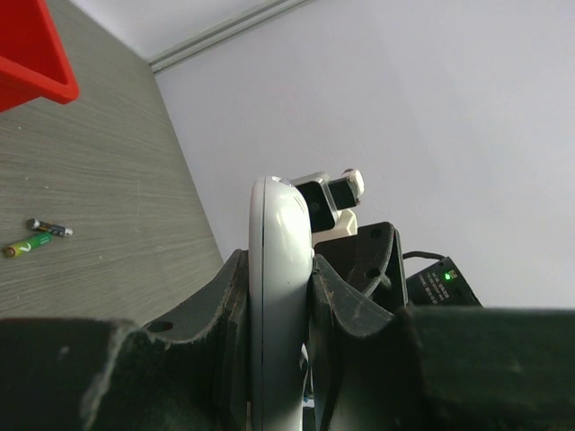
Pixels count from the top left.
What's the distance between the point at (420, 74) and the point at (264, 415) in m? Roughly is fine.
0.79

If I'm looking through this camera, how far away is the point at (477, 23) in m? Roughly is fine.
0.73

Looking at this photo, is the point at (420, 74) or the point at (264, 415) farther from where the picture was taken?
point at (420, 74)

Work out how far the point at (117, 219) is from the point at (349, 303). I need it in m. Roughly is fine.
0.43

